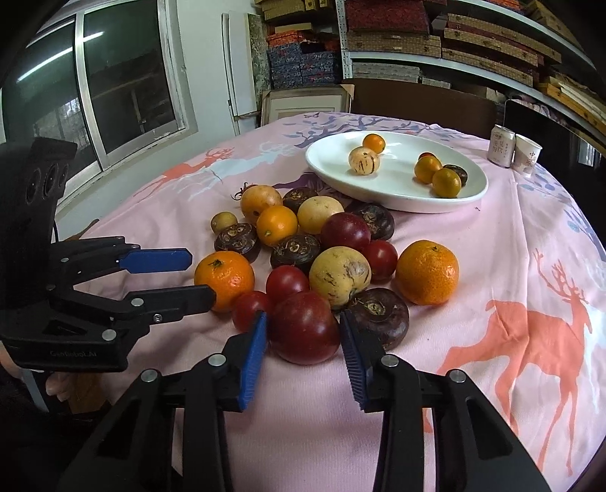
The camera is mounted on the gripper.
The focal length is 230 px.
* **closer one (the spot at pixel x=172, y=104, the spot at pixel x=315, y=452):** spot at pixel x=315, y=452
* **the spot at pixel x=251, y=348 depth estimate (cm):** 8.8
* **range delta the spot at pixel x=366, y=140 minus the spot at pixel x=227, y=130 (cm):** -99.0
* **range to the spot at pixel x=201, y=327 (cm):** 14.7
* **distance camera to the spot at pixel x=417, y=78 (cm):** 88.6
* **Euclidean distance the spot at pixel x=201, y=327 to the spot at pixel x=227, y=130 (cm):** 154.5
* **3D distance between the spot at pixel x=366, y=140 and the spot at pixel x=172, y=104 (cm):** 133.8
